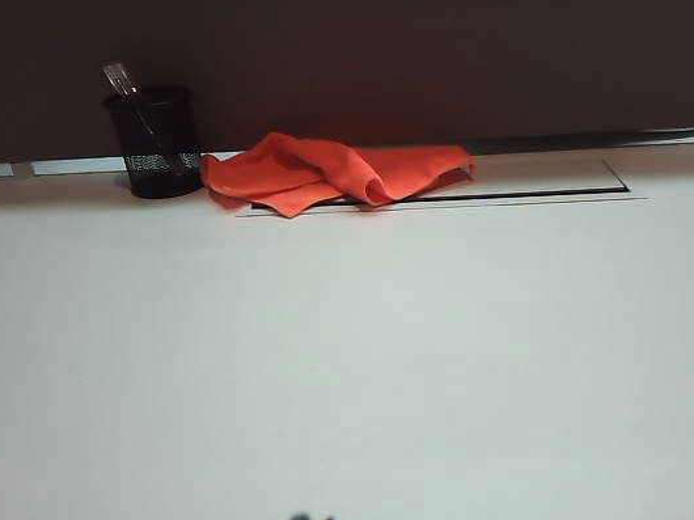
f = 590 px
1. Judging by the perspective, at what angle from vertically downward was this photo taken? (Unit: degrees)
63 deg
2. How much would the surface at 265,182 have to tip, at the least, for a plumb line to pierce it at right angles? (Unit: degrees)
6 deg
